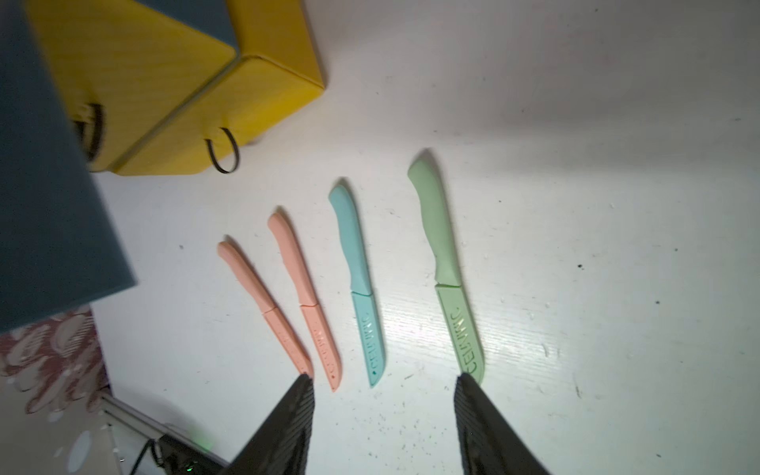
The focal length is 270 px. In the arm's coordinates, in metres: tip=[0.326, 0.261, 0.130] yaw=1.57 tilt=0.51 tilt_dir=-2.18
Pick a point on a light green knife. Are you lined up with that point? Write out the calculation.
Light green knife: at (426, 180)
Going straight down, the gripper lands at: (445, 285)
Gap right in the picture ≈ -0.017 m
Gap up in the picture ≈ 0.069 m
Picture right, in the arm's axes = (cos(yaw), sin(yaw)) = (cos(1.57), sin(1.57)) = (0.001, 1.000)
Picture up, in the arm's axes = (-sin(yaw), cos(yaw)) = (-1.000, 0.001)
Move = gap right × picture right + gap up × picture up = -0.017 × (0.001, 1.000) + 0.069 × (-1.000, 0.001) = (-0.069, -0.017) m
New position = tip + move = (0.326, 0.261) + (-0.069, -0.017) = (0.257, 0.244) m
Distance to move = √((-0.069)² + (-0.017)²) = 0.071 m
Lined up (within 0.02 m)? 0.071 ≥ 0.02, so no
